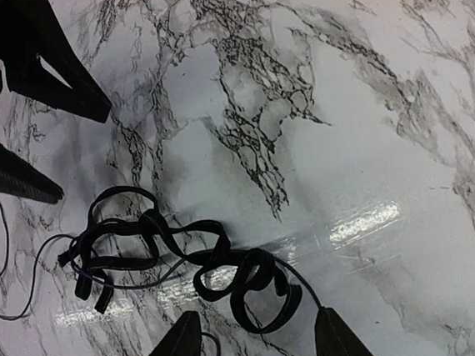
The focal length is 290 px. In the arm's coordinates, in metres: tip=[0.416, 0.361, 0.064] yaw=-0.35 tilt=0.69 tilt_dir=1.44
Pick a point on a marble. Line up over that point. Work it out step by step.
Marble: at (342, 120)
Spot straight below the gripper: (275, 298)
Gap right in the image ≈ 0.039 m
Gap up in the image ≈ 0.094 m
Image right, in the arm's axes = (cos(yaw), sin(yaw)) = (cos(-0.35), sin(-0.35)) = (0.939, -0.343)
Image up, in the arm's axes = (-sin(yaw), cos(yaw)) = (0.343, 0.939)
Move = gap right × image right + gap up × image up = 0.039 × (0.939, -0.343) + 0.094 × (0.343, 0.939) = (0.069, 0.075) m
Target = tip + move = (0.416, 0.361) + (0.069, 0.075) = (0.485, 0.436) m
Distance to move = √(0.069² + 0.075²) = 0.102 m
Lined up already (within 0.02 m)? 0.102 ≥ 0.02, so no
